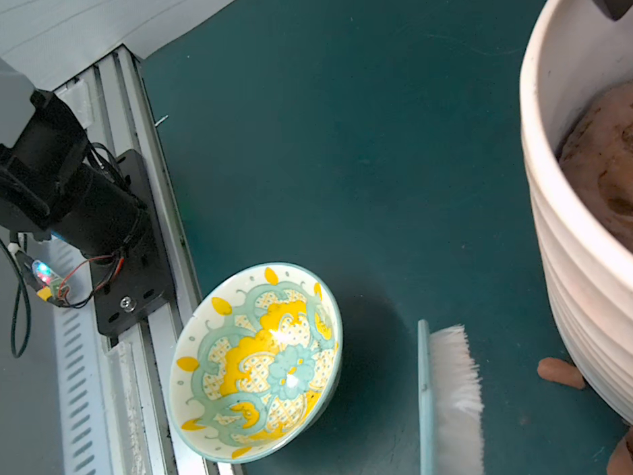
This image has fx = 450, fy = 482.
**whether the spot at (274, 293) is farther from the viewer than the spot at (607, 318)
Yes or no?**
yes

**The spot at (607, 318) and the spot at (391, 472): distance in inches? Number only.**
7.7

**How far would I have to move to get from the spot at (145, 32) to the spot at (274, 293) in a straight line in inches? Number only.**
19.4

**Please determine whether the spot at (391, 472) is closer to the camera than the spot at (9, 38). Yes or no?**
yes

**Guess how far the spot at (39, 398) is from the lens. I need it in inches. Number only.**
17.4

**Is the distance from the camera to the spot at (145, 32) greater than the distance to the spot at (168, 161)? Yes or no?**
yes

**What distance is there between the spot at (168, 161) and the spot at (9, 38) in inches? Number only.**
11.2

